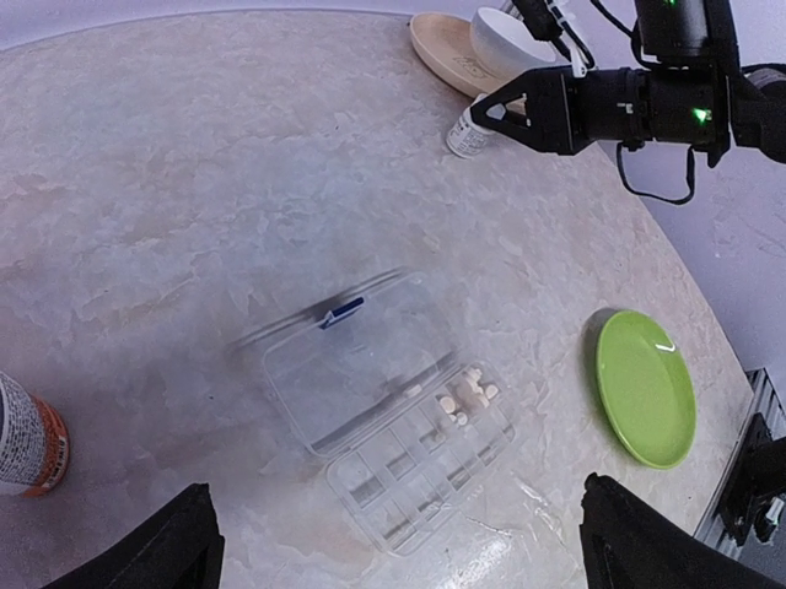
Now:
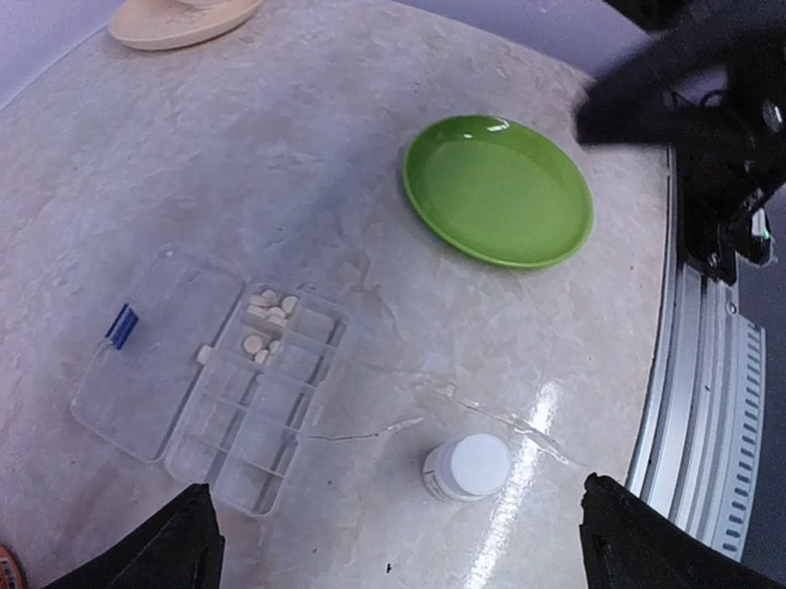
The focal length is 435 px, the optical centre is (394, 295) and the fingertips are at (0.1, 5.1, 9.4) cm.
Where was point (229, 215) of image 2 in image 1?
[463, 280]
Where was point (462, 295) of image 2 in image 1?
[591, 456]
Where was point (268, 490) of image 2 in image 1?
[397, 532]
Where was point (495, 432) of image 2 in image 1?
[567, 569]
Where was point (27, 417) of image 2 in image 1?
[179, 318]
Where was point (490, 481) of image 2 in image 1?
out of view
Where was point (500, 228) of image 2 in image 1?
[634, 420]
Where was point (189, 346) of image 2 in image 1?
[389, 370]
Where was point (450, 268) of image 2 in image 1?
[592, 431]
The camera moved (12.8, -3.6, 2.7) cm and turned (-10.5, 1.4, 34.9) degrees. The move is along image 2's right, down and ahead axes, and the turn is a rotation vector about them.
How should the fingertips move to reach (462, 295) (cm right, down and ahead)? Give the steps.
Same point in image 1: (591, 456)
Lens distortion: too large to triangulate
Depth by eye ≈ 28.2 cm
Right of the camera = (x - centre x) * depth / focal length = (462 - 394) * 28.2 / 435 = 4.4 cm
Down from the camera = (y - centre y) * depth / focal length = (295 - 295) * 28.2 / 435 = 0.0 cm
From the fingertips = (right, down, depth) - fingertips = (4.4, 0.0, 28.2) - (0.1, 5.1, 9.4) = (4.3, -5.1, 18.8) cm
If I closed now, would that point be between the fingertips? no
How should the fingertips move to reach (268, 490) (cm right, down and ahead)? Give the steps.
Same point in image 1: (397, 532)
Lens distortion: too large to triangulate
Depth by eye ≈ 21.3 cm
Right of the camera ≈ -6.8 cm
Down from the camera ≈ 10.6 cm
From the fingertips = (right, down, depth) - fingertips = (-6.8, 10.6, 21.3) - (0.1, 5.1, 9.4) = (-6.9, 5.5, 11.9) cm
If I closed now, would that point be between the fingertips? no
